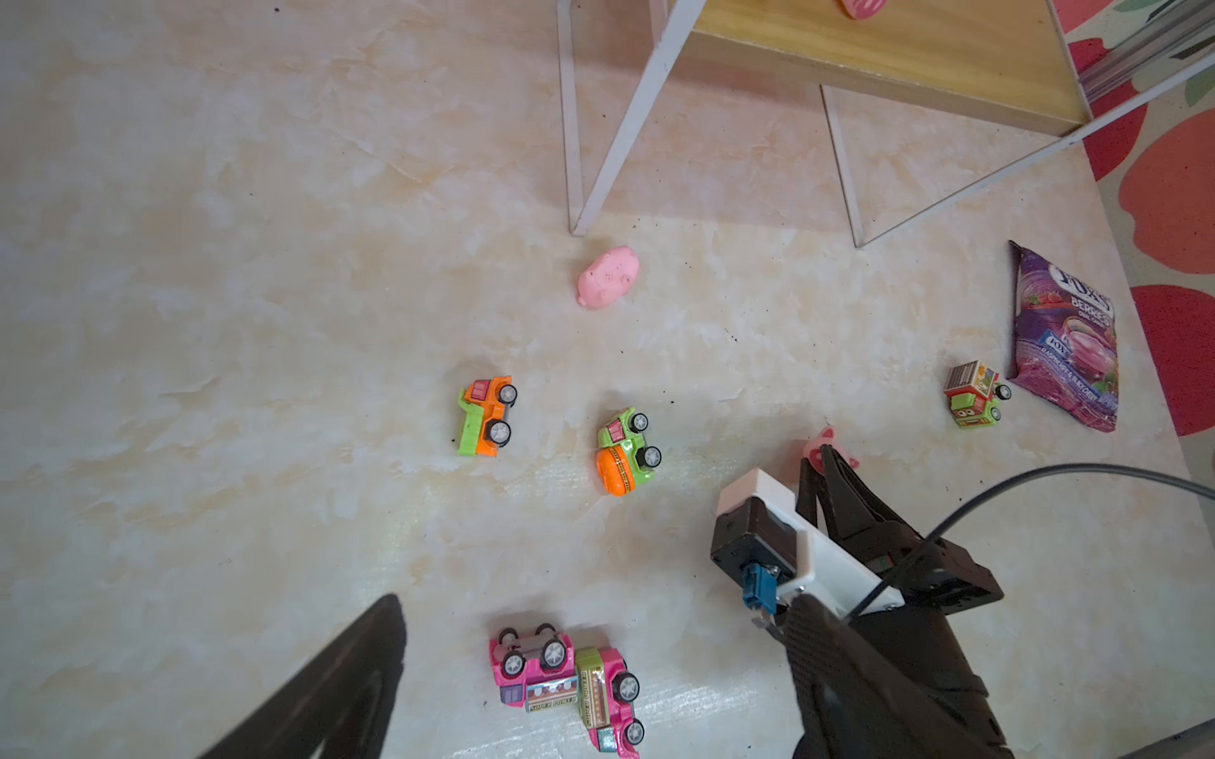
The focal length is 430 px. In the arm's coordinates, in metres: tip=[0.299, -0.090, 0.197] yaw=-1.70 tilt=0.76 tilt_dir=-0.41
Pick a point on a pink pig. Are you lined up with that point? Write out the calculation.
Pink pig: at (609, 277)
Where the gripper would land if it went straight down: (516, 536)
Gap right in the image ≈ 0.055 m
Gap up in the image ≈ 0.161 m
Image right, in the arm's axes = (cos(yaw), sin(yaw)) = (cos(-1.70), sin(-1.70)) = (-0.129, -0.992)
Image up, in the arm's axes = (-sin(yaw), cos(yaw)) = (0.992, -0.129)
Move = gap right * image right + gap up * image up = 0.055 * (-0.129, -0.992) + 0.161 * (0.992, -0.129) = (0.153, -0.075) m
New position = tip + move = (0.299, -0.090) + (0.153, -0.075) = (0.452, -0.165) m
Length of the move = sqrt(0.153^2 + (-0.075)^2) = 0.170 m
Lined up (within 0.02 m)? 0.170 >= 0.02, so no
